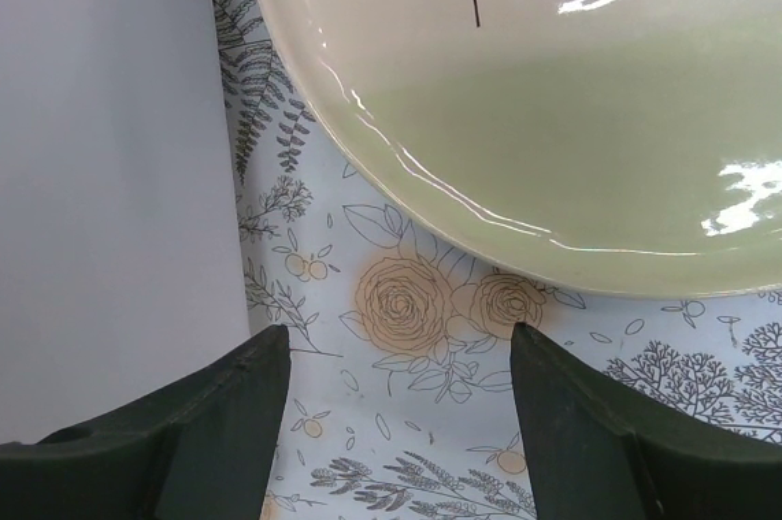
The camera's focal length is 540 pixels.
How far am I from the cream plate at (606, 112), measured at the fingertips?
8 centimeters.
